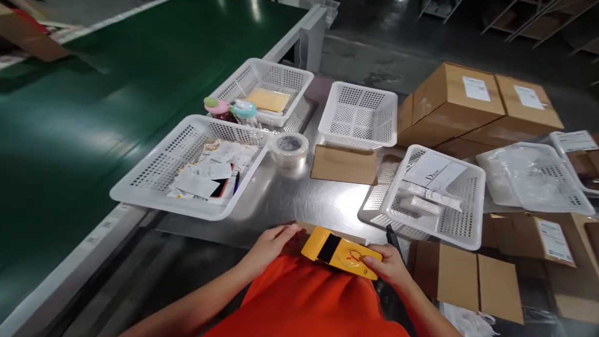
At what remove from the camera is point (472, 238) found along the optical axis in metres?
0.413

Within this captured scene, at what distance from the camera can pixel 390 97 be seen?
0.681m

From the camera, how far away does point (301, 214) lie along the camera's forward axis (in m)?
0.554

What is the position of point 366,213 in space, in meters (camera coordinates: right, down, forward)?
(0.246, 0.219, 0.540)

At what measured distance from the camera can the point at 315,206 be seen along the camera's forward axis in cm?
56.1

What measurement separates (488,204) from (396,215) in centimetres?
47.1

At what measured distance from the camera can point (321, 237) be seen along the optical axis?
10.41 inches

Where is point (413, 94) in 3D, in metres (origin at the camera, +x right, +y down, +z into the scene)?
(0.478, -0.411, 0.618)

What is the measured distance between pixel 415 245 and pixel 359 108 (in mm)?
805

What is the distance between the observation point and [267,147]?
0.541 metres

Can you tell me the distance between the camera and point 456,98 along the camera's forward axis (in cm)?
40.7

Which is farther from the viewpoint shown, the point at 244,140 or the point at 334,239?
the point at 244,140

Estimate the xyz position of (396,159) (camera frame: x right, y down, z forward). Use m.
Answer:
(0.445, -0.058, 0.676)

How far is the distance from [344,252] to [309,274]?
98 millimetres

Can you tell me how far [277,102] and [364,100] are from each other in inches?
17.22

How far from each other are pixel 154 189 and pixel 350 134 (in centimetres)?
76.3

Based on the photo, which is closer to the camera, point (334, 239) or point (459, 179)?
point (334, 239)

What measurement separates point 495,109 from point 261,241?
751mm

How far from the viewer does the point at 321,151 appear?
0.657 m

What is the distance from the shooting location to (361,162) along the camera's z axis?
637 millimetres
